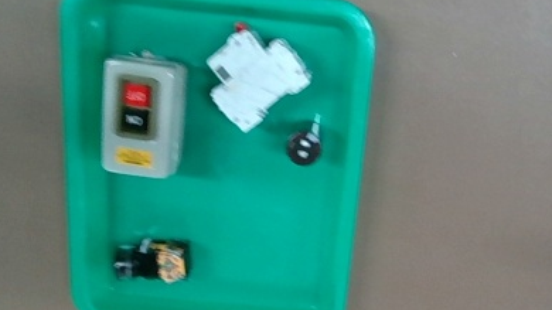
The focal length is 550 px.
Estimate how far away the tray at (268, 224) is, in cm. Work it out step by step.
Real size ~ 26.3 cm
Edge pixels: (65, 147), (360, 173)
Apparent size = sqrt((360 - 65)**2 + (173 - 147)**2) = 296 px
Distance from the camera = focal length * real size / apparent size = 550 * 26.3 / 296 = 48.9 cm
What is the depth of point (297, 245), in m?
0.55
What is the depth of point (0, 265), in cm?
55.1
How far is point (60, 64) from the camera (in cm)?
49.2
